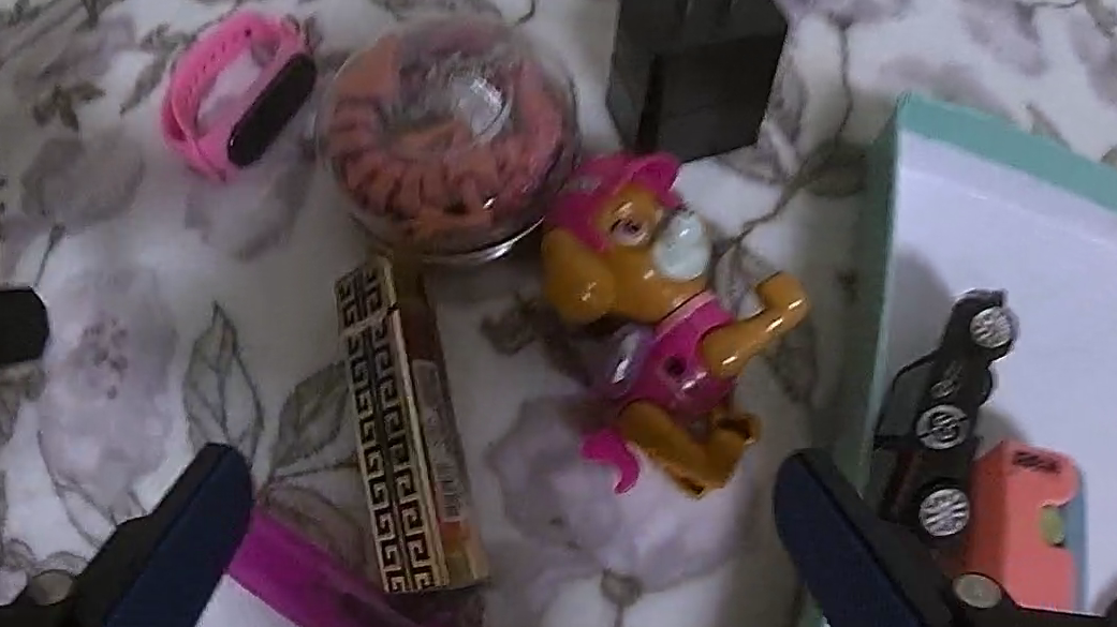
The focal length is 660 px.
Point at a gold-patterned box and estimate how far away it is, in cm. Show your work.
Pixel: (406, 433)
Opposite edges: (355, 430), (454, 415)
Size in pixels = sqrt((454 - 355)^2 + (430 - 415)^2) = 100 px
Actual size: about 2.3 cm
Distance from the camera = focal length * actual size / size in pixels = 660 * 2.3 / 100 = 15.2 cm
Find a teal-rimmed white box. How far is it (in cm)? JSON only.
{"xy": [883, 278], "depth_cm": 13.2}
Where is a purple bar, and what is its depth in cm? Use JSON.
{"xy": [357, 610], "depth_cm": 13.2}
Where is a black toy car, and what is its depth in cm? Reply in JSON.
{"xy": [942, 401], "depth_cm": 11.9}
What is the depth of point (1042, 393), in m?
0.14
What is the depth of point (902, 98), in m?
0.15
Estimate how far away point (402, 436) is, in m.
0.14
